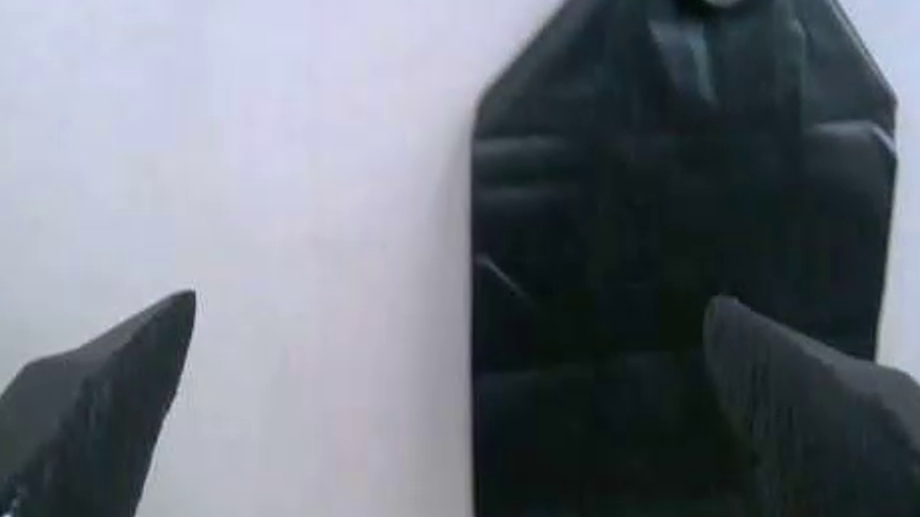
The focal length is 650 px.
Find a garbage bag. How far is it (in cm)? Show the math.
Pixel: (685, 146)
Opposite edges: (471, 198), (891, 198)
Size in the image = 891 - 471 = 420 px
True size ≈ 29.6 cm
Distance from the camera = focal length * true size / size in the image = 650 * 29.6 / 420 = 45.8 cm
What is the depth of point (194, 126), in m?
0.426
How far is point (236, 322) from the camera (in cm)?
46.3
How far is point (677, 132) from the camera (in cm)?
41.9
